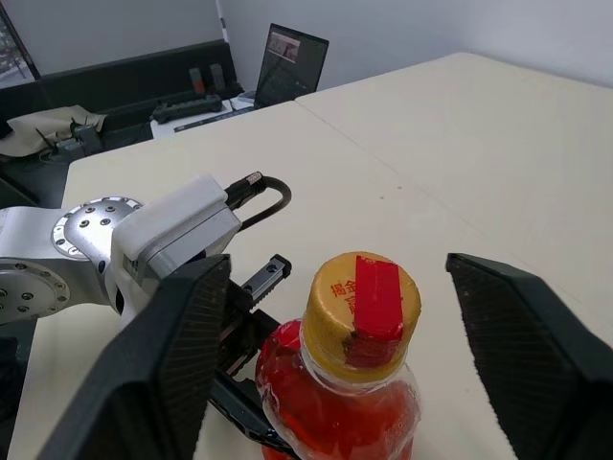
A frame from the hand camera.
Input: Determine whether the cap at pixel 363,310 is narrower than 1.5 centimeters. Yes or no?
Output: No.
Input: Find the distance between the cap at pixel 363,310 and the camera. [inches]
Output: Approx. 3.8 inches.
